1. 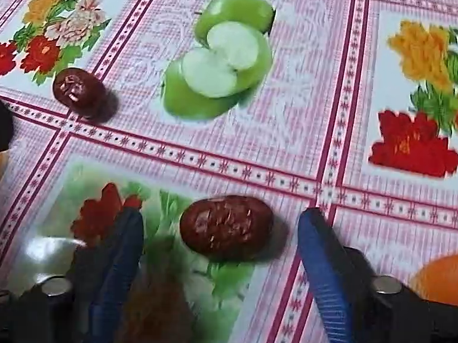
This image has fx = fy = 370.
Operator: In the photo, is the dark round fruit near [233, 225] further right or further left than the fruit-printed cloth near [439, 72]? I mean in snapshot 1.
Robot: left
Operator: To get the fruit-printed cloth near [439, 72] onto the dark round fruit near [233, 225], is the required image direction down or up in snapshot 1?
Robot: down
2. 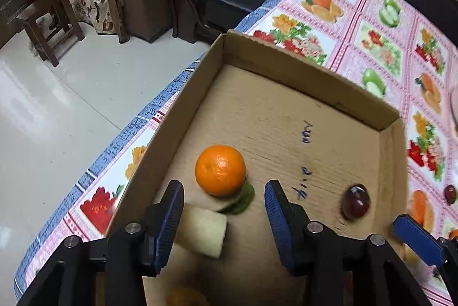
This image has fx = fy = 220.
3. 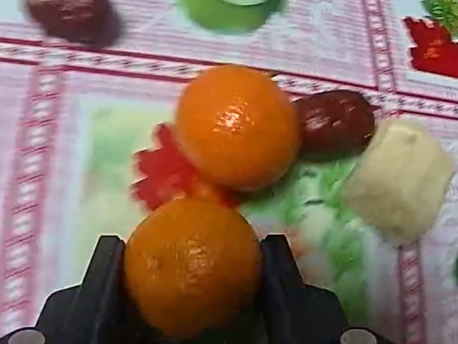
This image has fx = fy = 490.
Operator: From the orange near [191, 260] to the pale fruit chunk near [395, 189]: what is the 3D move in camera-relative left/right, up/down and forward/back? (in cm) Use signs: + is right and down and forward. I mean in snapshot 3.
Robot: [6.0, -1.1, 2.7]
